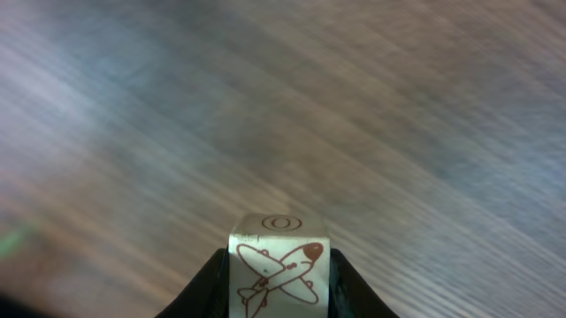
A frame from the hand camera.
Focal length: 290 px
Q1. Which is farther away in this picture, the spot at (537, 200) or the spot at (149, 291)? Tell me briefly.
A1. That's the spot at (149, 291).

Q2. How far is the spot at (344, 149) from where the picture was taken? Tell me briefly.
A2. Estimated at 12.6 centimetres.

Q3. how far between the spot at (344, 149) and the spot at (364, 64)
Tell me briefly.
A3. I'd say 3.7 centimetres.

